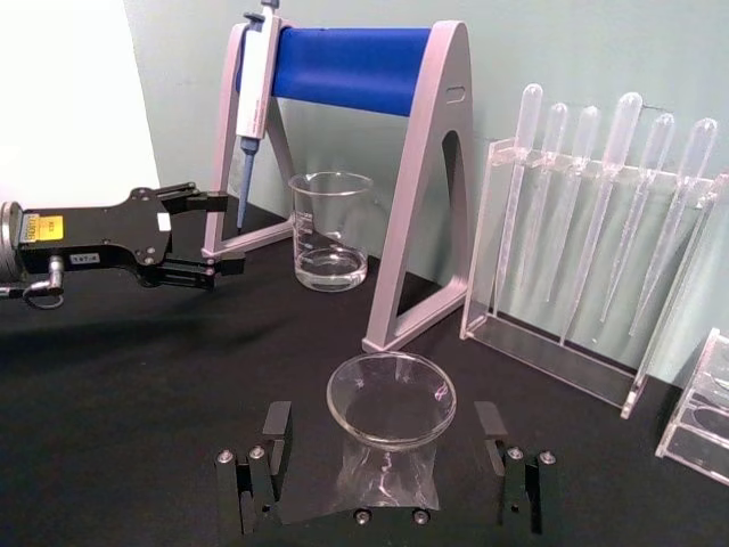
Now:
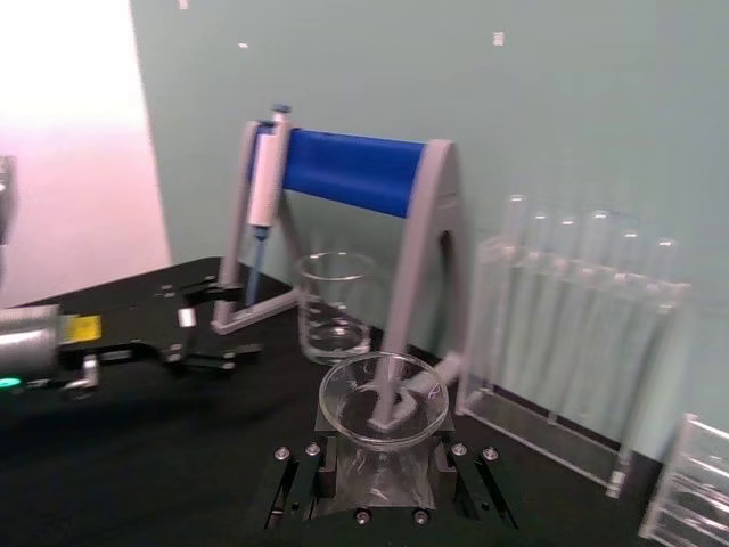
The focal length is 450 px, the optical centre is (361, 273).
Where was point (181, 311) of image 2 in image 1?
[158, 216]
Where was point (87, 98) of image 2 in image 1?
[63, 16]
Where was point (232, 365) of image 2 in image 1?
[215, 271]
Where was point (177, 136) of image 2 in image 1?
[163, 60]
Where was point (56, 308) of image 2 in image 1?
[11, 203]
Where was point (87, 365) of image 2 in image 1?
[51, 267]
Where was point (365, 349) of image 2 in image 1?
[361, 276]
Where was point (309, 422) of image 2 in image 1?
[302, 344]
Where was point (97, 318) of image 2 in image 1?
[62, 218]
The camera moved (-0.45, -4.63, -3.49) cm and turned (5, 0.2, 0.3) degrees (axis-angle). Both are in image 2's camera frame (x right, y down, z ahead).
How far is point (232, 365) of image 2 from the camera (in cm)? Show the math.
In image 1: (215, 271)
Lens distortion: small
With the camera's turn undone = (215, 271) rotated by (-5, -0.2, -0.3) degrees = (213, 311)
Shift in y = 311 − 365 = -54 px
Pixels from centre = 311 − 273 = 38 px
Depth = (focal length × move down − pixels from centre × move ahead) ÷ shift = (450 × (-4.63) − 38 × (-3.49)) ÷ (-54) = (-2083.5 − (-132.62)) ÷ (-54) = -1950.88 ÷ (-54) = 36.1 cm
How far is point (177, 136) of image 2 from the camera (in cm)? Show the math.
In image 1: (163, 60)
Lens distortion: small
With the camera's turn undone = (163, 60) rotated by (-5, -0.2, -0.3) degrees = (167, 107)
Shift in y = 107 − 136 = -29 px
Pixels from centre = 107 − 273 = -166 px
Depth = (focal length × move down − pixels from centre × move ahead) ÷ shift = (450 × (-4.63) − (-166) × (-3.49)) ÷ (-29) = (-2083.5 − 579.34) ÷ (-29) = -2662.84 ÷ (-29) = 91.8 cm
